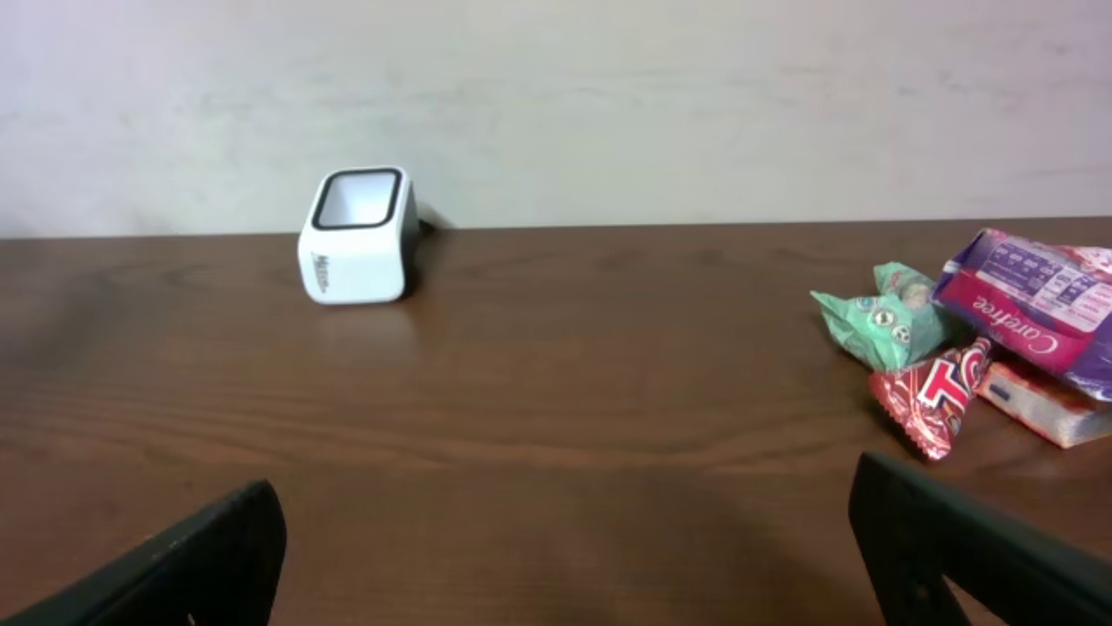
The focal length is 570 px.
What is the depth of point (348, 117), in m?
0.577
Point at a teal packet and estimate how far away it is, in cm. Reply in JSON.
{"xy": [890, 317], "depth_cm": 36.8}
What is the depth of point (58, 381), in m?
0.424
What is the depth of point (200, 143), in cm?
60.6
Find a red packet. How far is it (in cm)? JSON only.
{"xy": [937, 399], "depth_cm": 30.5}
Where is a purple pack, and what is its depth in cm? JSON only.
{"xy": [1043, 310], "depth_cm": 29.8}
